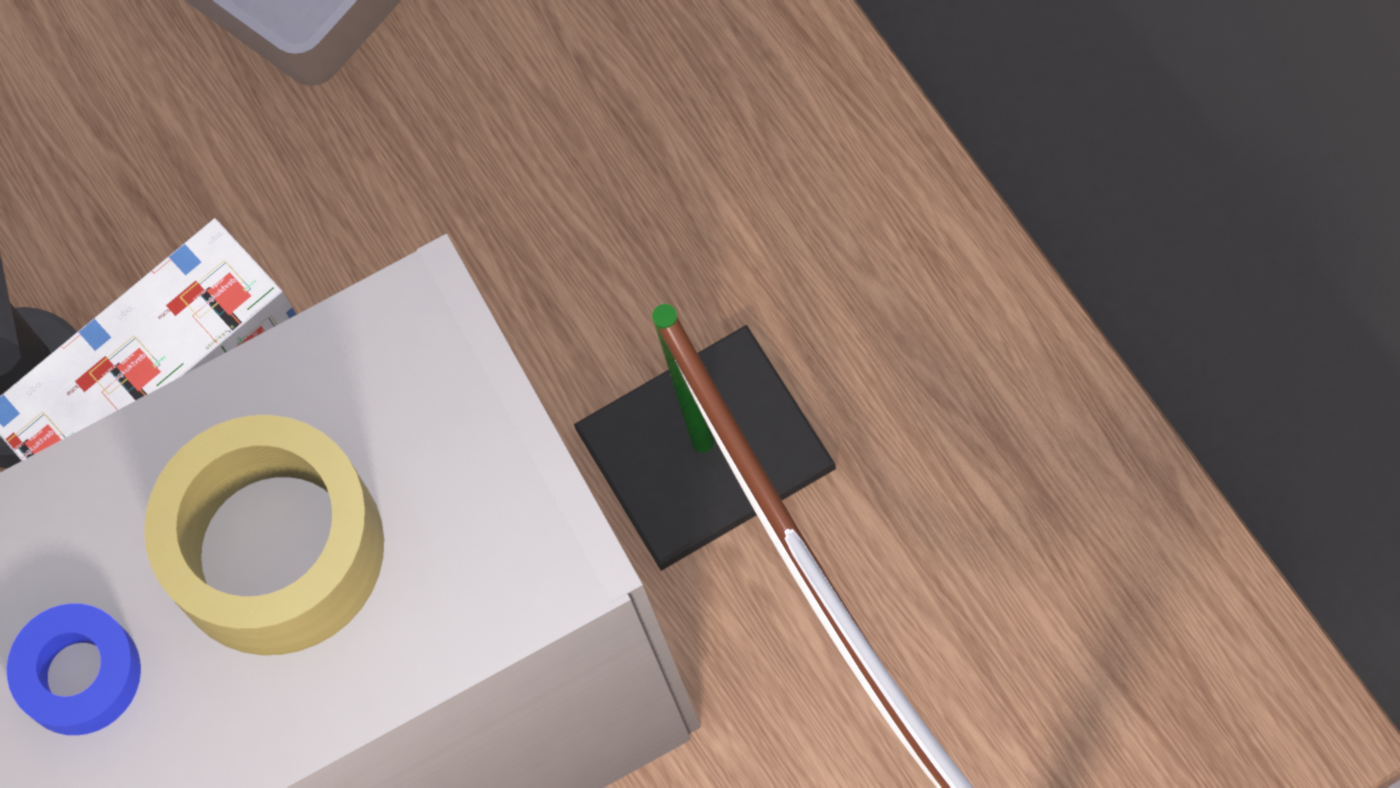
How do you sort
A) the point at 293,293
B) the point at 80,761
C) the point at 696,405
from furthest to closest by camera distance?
the point at 293,293, the point at 696,405, the point at 80,761

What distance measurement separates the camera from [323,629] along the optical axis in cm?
148.9

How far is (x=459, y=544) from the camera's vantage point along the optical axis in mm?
1513

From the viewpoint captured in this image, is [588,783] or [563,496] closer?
[563,496]

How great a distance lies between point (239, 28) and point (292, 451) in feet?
1.661

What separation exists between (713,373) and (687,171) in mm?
140

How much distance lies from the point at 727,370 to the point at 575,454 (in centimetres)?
10.3

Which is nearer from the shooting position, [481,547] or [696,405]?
[481,547]

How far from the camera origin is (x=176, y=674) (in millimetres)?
1504

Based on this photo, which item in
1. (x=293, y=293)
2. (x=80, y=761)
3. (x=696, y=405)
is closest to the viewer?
(x=80, y=761)

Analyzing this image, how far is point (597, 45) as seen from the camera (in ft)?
6.284

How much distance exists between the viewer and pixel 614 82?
190.5cm

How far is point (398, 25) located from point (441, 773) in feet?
1.826

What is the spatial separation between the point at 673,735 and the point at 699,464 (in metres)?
0.165

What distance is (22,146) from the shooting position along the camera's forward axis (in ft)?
6.338

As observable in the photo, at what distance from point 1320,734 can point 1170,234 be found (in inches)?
25.28

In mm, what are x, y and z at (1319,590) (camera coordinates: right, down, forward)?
(497, 158, 2475)

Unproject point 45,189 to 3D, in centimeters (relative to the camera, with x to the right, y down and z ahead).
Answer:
(-40.7, -12.7, 192.0)

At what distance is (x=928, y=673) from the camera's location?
5.759 ft

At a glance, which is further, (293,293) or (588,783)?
(293,293)

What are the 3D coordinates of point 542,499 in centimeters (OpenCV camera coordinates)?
(-7.7, 5.2, 151.6)

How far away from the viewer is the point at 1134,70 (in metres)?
2.135

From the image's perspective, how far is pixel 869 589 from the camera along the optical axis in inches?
69.93
